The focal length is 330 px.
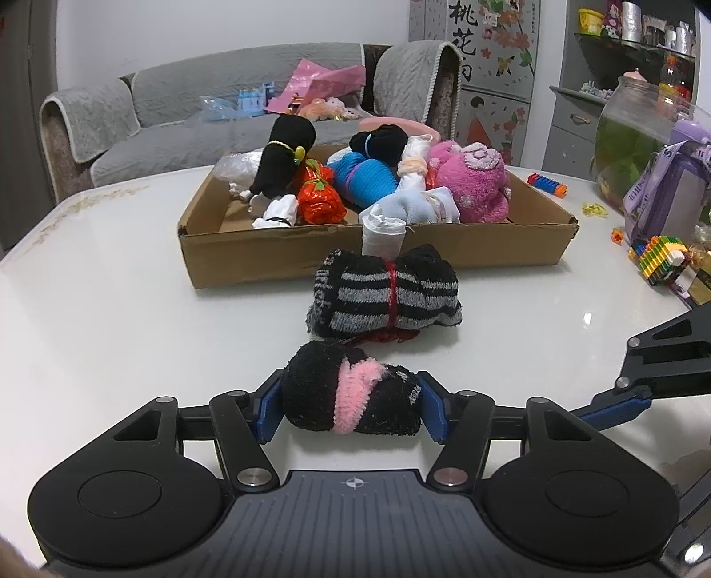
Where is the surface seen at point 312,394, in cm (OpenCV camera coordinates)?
(-1.5, 3.4, 11.9)

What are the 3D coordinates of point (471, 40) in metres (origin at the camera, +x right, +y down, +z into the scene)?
(0.474, -1.060, 0.972)

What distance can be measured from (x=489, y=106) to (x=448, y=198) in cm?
130.0

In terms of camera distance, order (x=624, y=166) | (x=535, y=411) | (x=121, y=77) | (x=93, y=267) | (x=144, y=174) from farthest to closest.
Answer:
1. (x=121, y=77)
2. (x=144, y=174)
3. (x=624, y=166)
4. (x=93, y=267)
5. (x=535, y=411)

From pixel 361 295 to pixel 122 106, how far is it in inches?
63.28

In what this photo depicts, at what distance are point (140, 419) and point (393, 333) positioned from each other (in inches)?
5.25

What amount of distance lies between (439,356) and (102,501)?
175 mm

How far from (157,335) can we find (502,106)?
154.4cm

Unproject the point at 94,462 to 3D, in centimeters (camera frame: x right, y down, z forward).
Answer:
(-5.6, 3.4, 4.9)

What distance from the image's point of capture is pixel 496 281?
24.5 centimetres

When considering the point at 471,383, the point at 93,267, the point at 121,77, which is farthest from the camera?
the point at 121,77

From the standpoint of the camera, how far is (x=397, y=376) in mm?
132

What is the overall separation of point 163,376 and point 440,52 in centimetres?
112.9

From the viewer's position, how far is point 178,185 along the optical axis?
40.0cm

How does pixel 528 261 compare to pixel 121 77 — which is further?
pixel 121 77

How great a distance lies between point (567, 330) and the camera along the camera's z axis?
20.4 centimetres

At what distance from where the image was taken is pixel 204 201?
241mm

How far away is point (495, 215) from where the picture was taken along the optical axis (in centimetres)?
27.5

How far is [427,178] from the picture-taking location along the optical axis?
28.7cm

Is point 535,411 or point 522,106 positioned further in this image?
point 522,106

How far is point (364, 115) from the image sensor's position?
1.17 metres

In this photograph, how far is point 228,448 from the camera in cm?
6.9

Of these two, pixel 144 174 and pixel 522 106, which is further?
pixel 522 106
